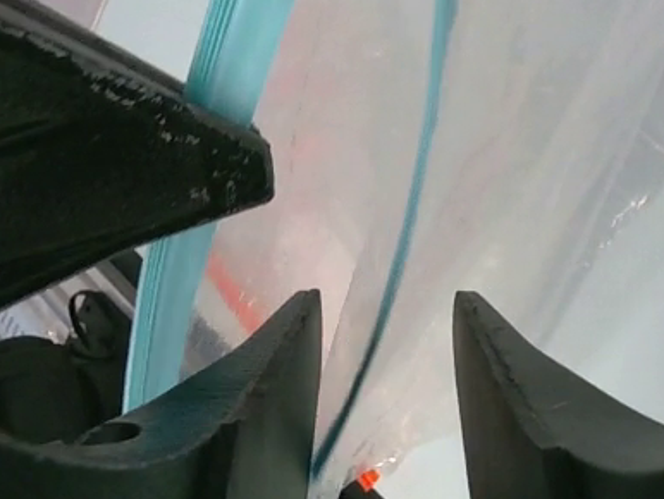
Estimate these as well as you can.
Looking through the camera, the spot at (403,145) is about 16.3 inches away.
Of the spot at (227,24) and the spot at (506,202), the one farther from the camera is the spot at (506,202).
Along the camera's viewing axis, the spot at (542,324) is 14.1 inches out.
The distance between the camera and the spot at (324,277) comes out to 17.2 inches.
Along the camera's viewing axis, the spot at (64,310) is 22.8 inches out.
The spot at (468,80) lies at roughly 15.2 inches from the camera.
